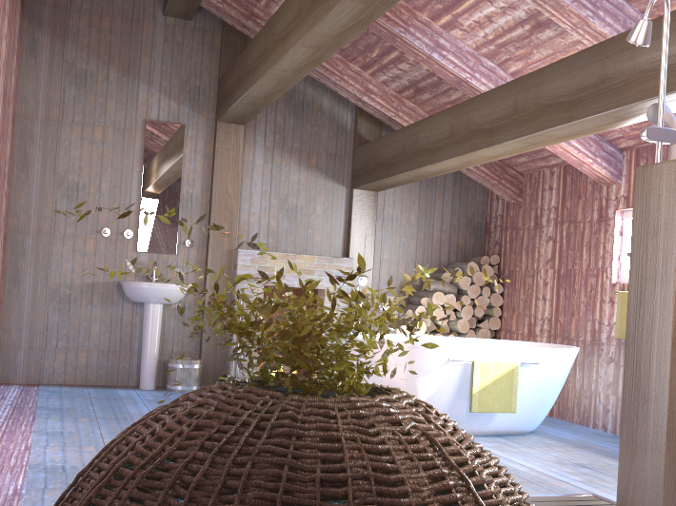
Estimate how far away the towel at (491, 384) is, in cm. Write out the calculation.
Edge pixels: (494, 361), (494, 412)
Real size ≈ 34.6 cm
Size in pixels = 412 - 361 = 51 px
Focal length ≈ 840 px
Depth = focal length · real size / size in pixels = 840 · 34.6 / 51 = 569.9 cm
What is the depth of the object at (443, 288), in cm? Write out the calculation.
Edge pixels: (429, 288), (458, 290)
Real size ≈ 28.1 cm
Size in pixels = √((458 - 429)² + (290 - 288)²) = 29 px
Depth = focal length · real size / size in pixels = 840 · 28.1 / 29 = 813.9 cm
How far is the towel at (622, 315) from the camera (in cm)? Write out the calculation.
Edge pixels: (623, 290), (620, 339)
Real size ≈ 35.9 cm
Size in pixels = √((623 - 620)² + (339 - 290)²) = 49 px
Depth = focal length · real size / size in pixels = 840 · 35.9 / 49 = 615.4 cm
